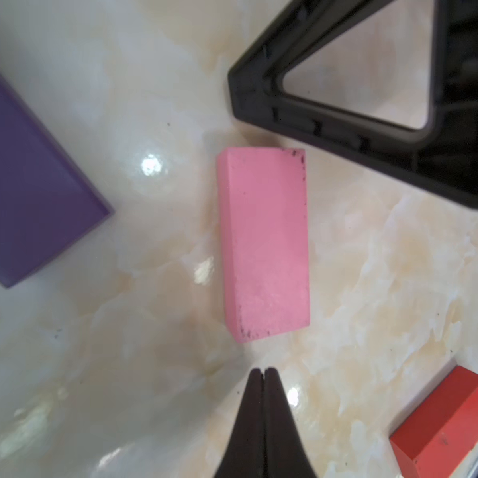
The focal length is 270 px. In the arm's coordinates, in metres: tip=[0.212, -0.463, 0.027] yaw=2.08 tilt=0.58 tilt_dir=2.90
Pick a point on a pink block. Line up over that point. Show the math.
Pink block: pixel (264, 244)
Going straight down, the gripper lands at: (252, 366)
Gap right in the picture ≈ -0.001 m
Gap up in the picture ≈ 0.047 m
Picture right, in the arm's axes = (cos(yaw), sin(yaw)) = (cos(2.08), sin(2.08)) = (-0.487, 0.873)
Picture up, in the arm's axes = (-sin(yaw), cos(yaw)) = (-0.873, -0.487)
Move = gap right × picture right + gap up × picture up = -0.001 × (-0.487, 0.873) + 0.047 × (-0.873, -0.487) = (-0.041, -0.024) m
Goal = tip + move = (0.212, -0.463) + (-0.041, -0.024) = (0.171, -0.487) m
Length of the move = √((-0.041)² + (-0.024)²) = 0.048 m
Lined up already (within 0.02 m)? 0.048 ≥ 0.02, so no
